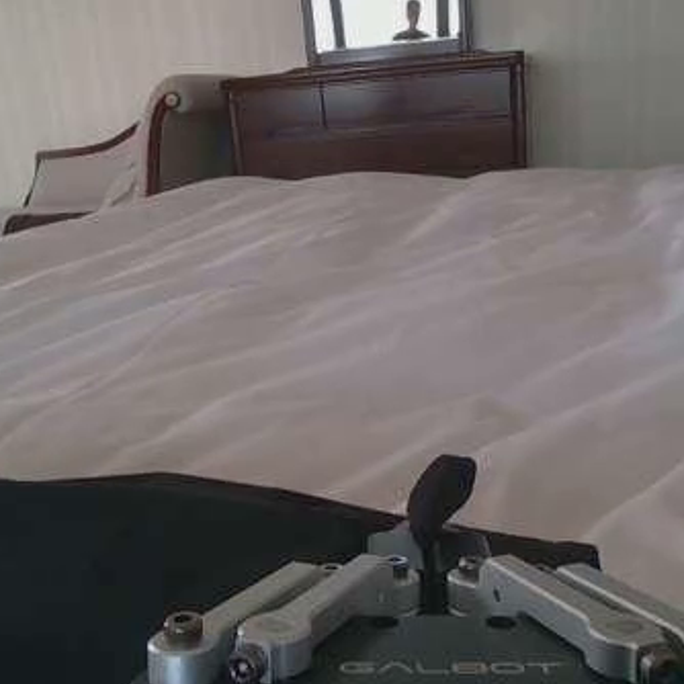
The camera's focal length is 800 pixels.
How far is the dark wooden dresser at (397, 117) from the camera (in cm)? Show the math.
Actual span ≈ 113.3 cm
Endpoints: (232, 125), (524, 112)
Span in the image = √((524 - 232)² + (125 - 112)²) = 292 px
Distance from the camera = focal length · actual span / span in the image = 800 · 113.3 / 292 = 310.4 cm
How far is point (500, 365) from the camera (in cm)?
51.3
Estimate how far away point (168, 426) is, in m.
0.449
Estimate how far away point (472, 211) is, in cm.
102.2
